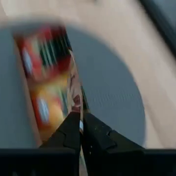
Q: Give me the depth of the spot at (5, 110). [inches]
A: about 9.6 inches
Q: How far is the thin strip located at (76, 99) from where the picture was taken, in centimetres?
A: about 10.7 centimetres
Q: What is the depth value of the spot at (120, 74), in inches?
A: about 12.8 inches
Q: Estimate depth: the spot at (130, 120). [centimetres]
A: about 30.0 centimetres
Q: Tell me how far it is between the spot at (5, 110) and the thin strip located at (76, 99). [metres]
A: about 0.190 metres
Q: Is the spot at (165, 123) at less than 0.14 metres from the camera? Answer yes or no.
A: no
